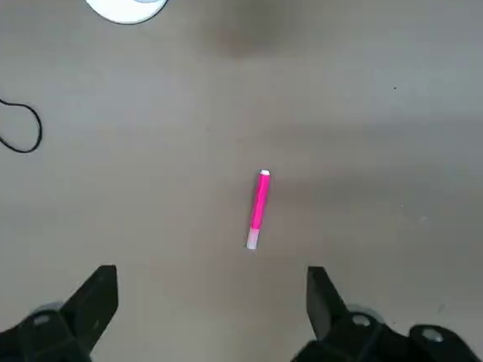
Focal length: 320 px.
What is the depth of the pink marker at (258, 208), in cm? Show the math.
Actual size: about 13.4 cm
Opposite edges: (251, 249), (265, 170)
Apparent size = sqrt((265 - 251)^2 + (249 - 170)^2) = 80 px
Distance from the camera = focal length * actual size / apparent size = 320 * 13.4 / 80 = 53.6 cm
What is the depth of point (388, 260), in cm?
54.9
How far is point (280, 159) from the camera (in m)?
0.519
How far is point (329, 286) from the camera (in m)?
0.119
